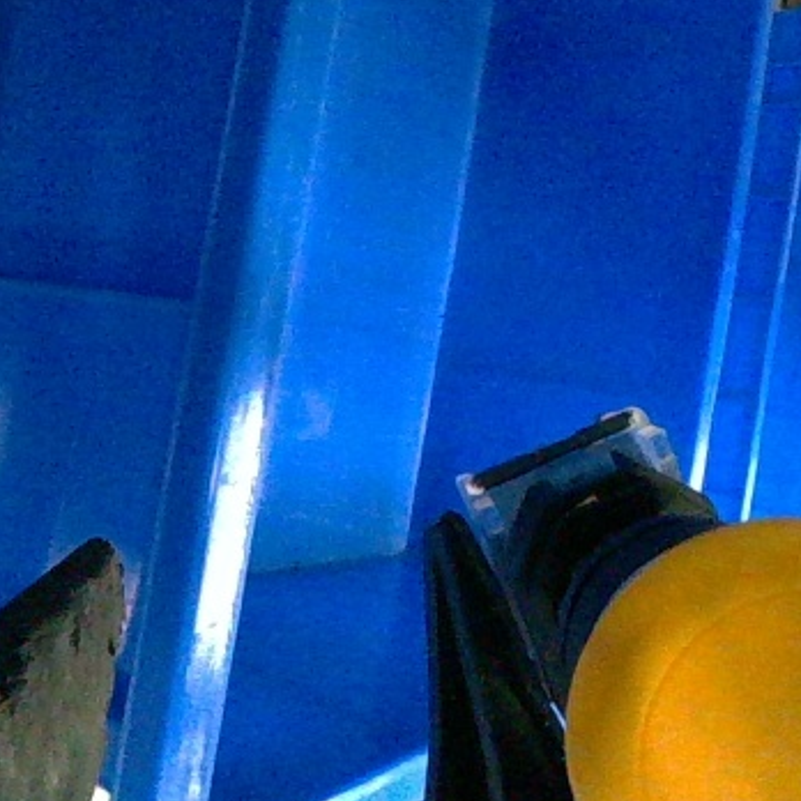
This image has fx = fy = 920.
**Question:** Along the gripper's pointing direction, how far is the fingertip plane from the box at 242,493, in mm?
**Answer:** 76 mm.

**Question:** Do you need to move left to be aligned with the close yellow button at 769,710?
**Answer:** No.

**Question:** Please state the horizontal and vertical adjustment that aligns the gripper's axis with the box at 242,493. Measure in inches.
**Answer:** Left: 1.6 in, down: 2.0 in.

